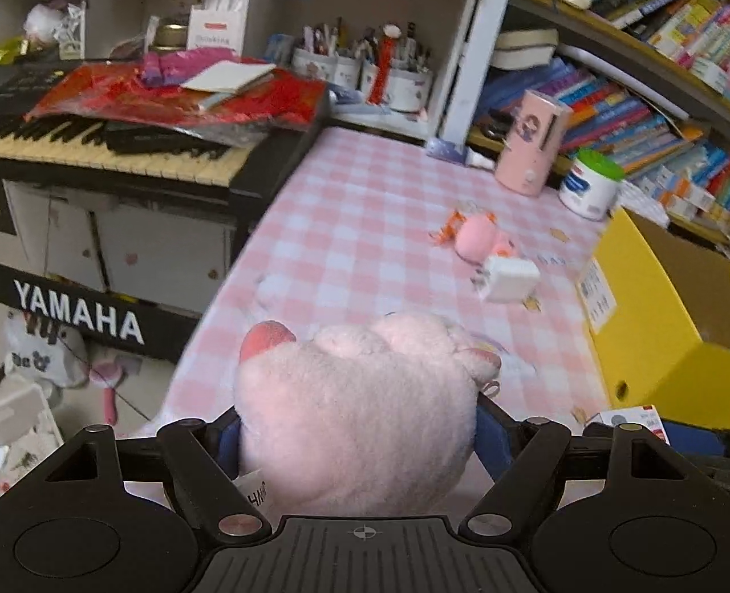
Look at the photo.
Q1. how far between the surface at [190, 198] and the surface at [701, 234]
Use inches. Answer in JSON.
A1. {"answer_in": 39.2}

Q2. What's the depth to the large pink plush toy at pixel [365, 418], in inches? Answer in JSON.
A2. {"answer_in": 4.0}

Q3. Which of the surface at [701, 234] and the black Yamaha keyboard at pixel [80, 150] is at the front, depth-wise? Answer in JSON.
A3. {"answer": "black Yamaha keyboard at pixel [80, 150]"}

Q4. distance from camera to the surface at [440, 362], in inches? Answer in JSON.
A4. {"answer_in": 4.9}

